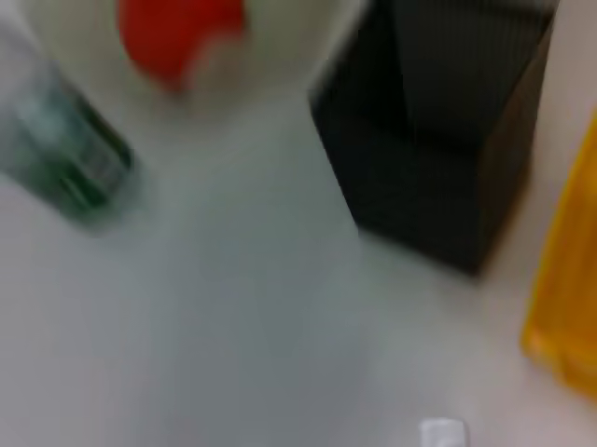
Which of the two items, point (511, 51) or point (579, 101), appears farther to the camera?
point (579, 101)

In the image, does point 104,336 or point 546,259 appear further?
point 104,336

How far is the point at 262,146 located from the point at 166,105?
82 mm

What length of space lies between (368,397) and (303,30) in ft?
0.777

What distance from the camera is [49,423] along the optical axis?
0.327 meters

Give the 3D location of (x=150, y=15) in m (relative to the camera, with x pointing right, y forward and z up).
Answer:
(-0.090, 0.332, 0.123)

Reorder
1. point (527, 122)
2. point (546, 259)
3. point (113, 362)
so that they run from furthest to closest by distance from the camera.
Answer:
1. point (113, 362)
2. point (527, 122)
3. point (546, 259)

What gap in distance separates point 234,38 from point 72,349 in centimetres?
21.6

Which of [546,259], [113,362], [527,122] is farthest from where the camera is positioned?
[113,362]

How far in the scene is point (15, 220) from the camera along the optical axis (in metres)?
0.390

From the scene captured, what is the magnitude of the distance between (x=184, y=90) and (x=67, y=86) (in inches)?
4.01

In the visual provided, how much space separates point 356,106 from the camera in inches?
9.84

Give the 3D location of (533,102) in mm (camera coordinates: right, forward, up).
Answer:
(98, 245, 53)

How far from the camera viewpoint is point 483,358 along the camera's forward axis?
0.275 m

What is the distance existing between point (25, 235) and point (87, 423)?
13.8 centimetres

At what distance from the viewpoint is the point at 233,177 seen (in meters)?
0.354

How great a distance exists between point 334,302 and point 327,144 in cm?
9.9

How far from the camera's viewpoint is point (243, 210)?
0.343m

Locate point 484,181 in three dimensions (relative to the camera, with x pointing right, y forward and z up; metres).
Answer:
(0.069, 0.219, 0.017)

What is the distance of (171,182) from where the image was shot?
1.198 feet

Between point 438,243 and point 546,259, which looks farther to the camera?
point 438,243

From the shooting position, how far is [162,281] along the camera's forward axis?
341 mm

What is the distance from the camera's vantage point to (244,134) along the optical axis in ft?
1.190
